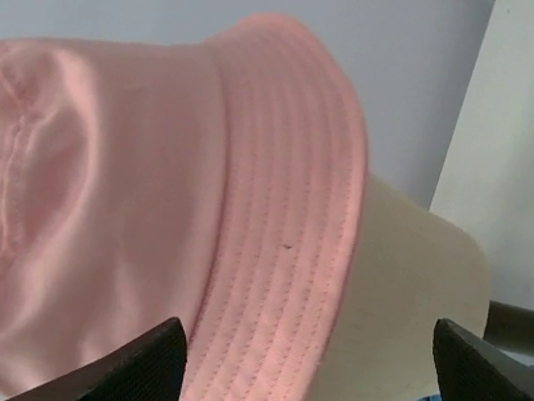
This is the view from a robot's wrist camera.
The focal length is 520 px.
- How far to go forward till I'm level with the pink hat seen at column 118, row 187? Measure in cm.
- Around 5.6cm forward.
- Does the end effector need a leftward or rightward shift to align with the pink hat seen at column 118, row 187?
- I'd say left.
